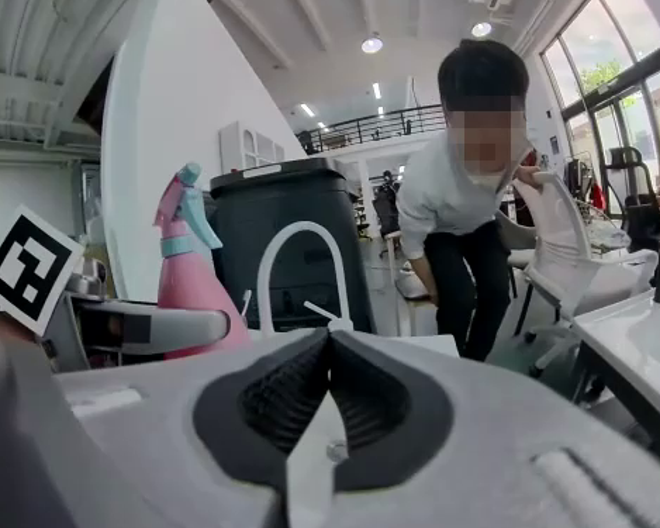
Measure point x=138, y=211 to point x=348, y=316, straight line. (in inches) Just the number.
25.2
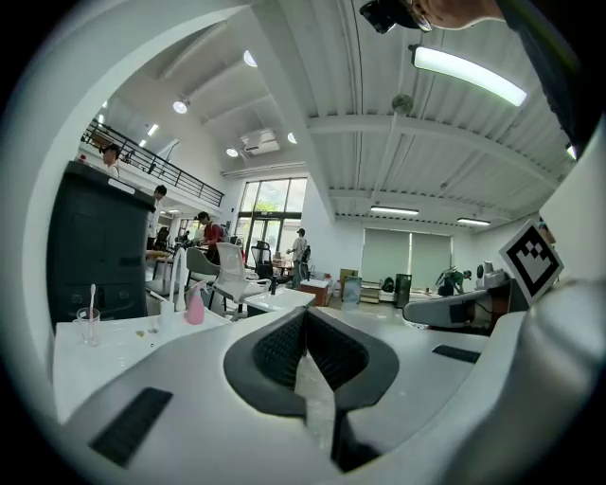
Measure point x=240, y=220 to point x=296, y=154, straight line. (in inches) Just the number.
155.9
